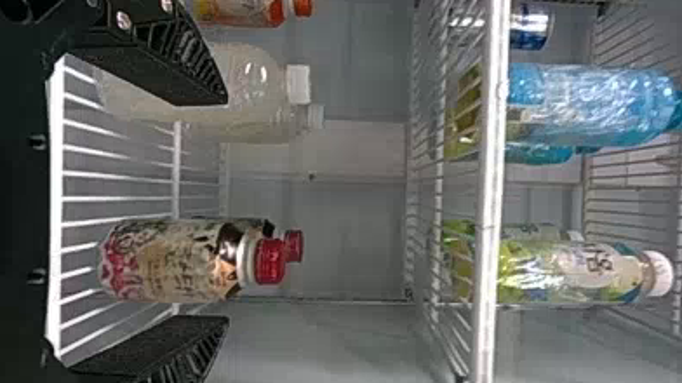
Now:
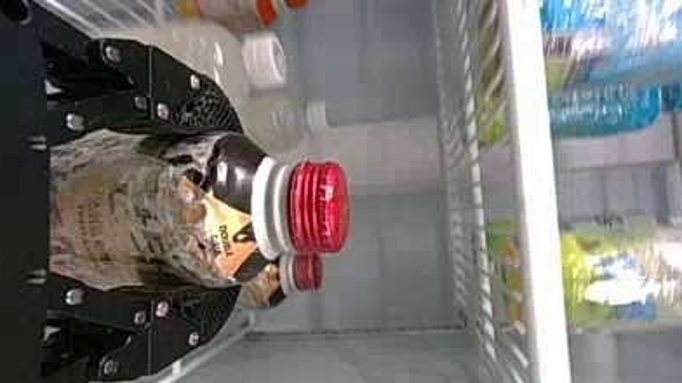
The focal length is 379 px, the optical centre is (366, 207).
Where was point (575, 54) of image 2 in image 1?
[523, 120]
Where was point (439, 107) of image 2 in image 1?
[409, 114]
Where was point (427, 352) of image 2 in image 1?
[380, 318]
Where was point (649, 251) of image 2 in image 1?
[549, 257]
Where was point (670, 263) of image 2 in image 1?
[560, 266]
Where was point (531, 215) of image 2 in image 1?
[484, 231]
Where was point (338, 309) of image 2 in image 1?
[302, 278]
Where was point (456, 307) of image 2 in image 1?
[404, 284]
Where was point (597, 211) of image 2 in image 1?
[522, 218]
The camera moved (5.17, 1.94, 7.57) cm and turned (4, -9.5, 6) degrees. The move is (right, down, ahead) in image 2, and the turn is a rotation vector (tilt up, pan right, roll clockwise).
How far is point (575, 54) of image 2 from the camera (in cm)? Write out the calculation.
Match in image 1: (523, 120)
Lens distortion: small
Without the rotation = (523, 120) rotated by (-4, 9.5, -6) degrees = (590, 121)
Disparity in y = 121 − 54 = 67 px
Pixels from centre = 121 − 207 = -86 px
Depth = (focal length × move down − pixels from centre × move ahead) / disparity = (379 × 1.94 − (-86) × 7.57) / 67 = (735.26 − (-651.02)) / 67 = 1386.28 / 67 = 20.7 cm
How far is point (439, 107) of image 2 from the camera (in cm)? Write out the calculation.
Match in image 1: (409, 114)
Lens distortion: small
Without the rotation = (409, 114) rotated by (-4, 9.5, -6) degrees = (464, 132)
Disparity in x = 464 − 439 = 25 px
Pixels from centre = 464 − 366 = 98 px
Depth = (focal length × move right − pixels from centre × move ahead) / disparity = (379 × 5.17 − 98 × 7.57) / 25 = (1959.43 − 741.86) / 25 = 1217.57 / 25 = 48.7 cm
